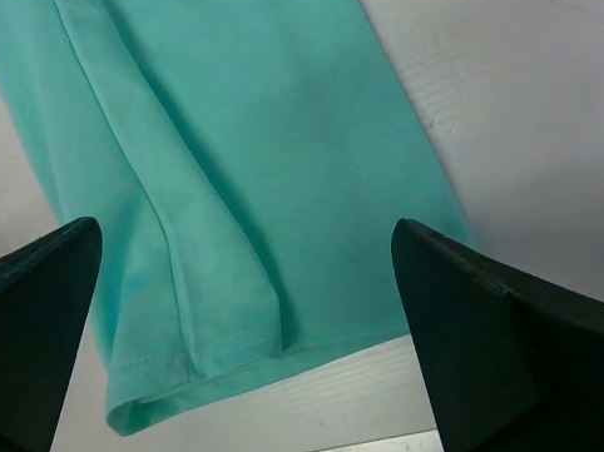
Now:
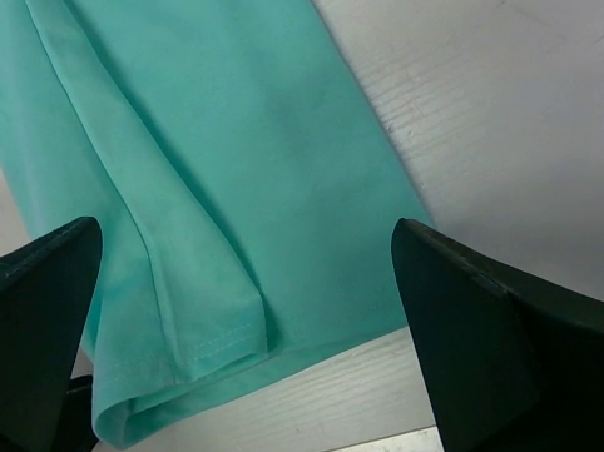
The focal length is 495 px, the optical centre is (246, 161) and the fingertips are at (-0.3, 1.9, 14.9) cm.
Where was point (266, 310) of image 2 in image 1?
[283, 310]
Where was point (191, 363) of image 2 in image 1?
[206, 361]
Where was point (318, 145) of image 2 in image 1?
[353, 138]
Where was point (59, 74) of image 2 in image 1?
[79, 56]
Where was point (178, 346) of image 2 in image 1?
[195, 342]
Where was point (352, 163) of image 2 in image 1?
[388, 158]
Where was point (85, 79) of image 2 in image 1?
[106, 62]
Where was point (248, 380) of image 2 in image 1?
[269, 371]
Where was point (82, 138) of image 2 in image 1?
[101, 124]
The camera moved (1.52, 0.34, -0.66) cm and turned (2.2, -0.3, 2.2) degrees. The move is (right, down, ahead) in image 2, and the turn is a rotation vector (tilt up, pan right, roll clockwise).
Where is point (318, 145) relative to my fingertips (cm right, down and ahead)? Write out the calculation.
Match in image 1: (353, 138)
Lens distortion: small
With the camera's turn undone = (353, 138) rotated by (-2.2, 0.3, -2.2) degrees = (355, 153)
Parallax in x = 355 - 318 = 37 px
Pixels from centre = 355 - 246 = 109 px
Depth = (focal length * move right - pixels from centre * move ahead) / parallax = (495 * 1.52 - 109 * (-0.66)) / 37 = (752.4 - (-71.94)) / 37 = 824.34 / 37 = 22.3 cm
Right of the camera = (x - centre x) * depth / focal length = (318 - 246) * 22.3 / 495 = 3.2 cm
Down from the camera = (y - centre y) * depth / focal length = (145 - 161) * 22.3 / 495 = -0.7 cm
From the fingertips = (right, down, depth) - fingertips = (3.2, -0.7, 22.3) - (-0.3, 1.9, 14.9) = (3.5, -2.6, 7.4) cm
Would closing now pinch that exact spot? no
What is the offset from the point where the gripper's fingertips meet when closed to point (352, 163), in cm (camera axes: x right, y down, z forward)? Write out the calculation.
Match in image 1: (388, 158)
Lens distortion: small
With the camera's turn undone = (388, 158) rotated by (-2.2, 0.3, -2.2) degrees = (391, 172)
Parallax in x = 391 - 352 = 39 px
Pixels from centre = 391 - 246 = 145 px
Depth = (focal length * move right - pixels from centre * move ahead) / parallax = (495 * 1.52 - 145 * (-0.66)) / 39 = (752.4 - (-95.7)) / 39 = 848.1 / 39 = 21.7 cm
Right of the camera = (x - centre x) * depth / focal length = (352 - 246) * 21.7 / 495 = 4.6 cm
Down from the camera = (y - centre y) * depth / focal length = (163 - 161) * 21.7 / 495 = 0.1 cm
From the fingertips = (right, down, depth) - fingertips = (4.6, 0.1, 21.7) - (-0.3, 1.9, 14.9) = (4.9, -1.8, 6.8) cm
Would closing now pinch that exact spot? no
